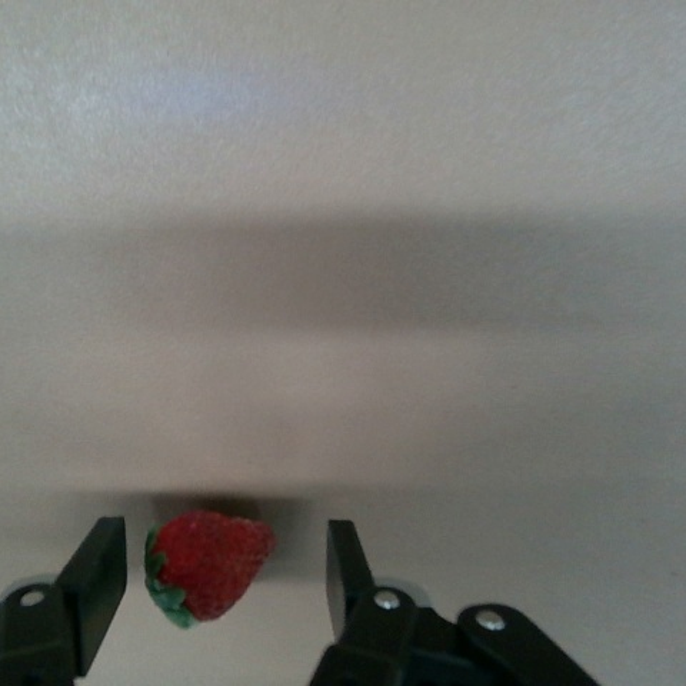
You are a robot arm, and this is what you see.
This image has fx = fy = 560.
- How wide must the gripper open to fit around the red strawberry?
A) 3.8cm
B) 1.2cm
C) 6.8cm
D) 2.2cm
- A) 3.8cm
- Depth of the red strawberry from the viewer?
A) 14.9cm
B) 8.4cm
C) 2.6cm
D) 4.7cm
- A) 14.9cm
